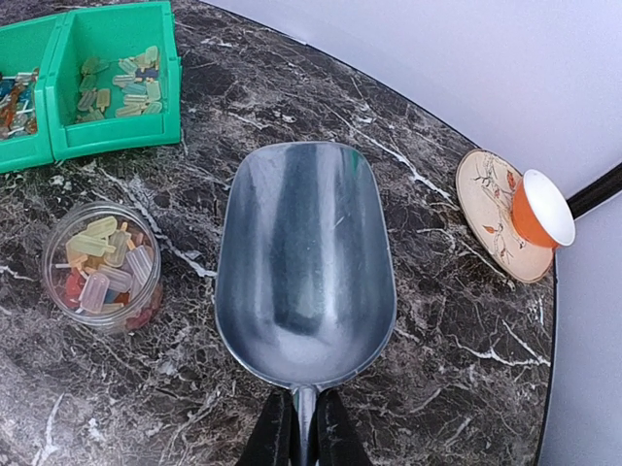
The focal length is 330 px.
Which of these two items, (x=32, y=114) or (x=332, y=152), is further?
(x=32, y=114)

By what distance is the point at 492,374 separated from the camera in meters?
0.304

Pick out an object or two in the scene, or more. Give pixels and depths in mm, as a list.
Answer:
- jar (102, 266): 199 mm
- empty metal scoop (304, 282): 115 mm

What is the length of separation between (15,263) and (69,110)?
0.154 metres

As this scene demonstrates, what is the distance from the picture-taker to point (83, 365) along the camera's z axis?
20.3 cm

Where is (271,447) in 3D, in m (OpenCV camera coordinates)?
(-0.007, 0.047, 0.063)

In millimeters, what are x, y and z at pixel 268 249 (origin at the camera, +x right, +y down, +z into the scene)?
(-12, 6, 120)

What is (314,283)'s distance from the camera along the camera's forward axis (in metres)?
0.114

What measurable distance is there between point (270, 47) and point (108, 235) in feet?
1.166

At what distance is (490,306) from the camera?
0.343 metres

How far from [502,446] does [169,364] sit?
35.3 cm

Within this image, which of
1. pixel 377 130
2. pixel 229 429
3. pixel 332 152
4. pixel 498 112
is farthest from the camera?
pixel 498 112

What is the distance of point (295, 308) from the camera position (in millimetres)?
109

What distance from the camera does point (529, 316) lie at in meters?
0.357

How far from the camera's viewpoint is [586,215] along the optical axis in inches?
18.30

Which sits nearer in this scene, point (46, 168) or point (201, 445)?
point (201, 445)

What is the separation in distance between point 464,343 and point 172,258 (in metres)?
0.298

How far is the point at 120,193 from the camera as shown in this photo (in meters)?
0.271
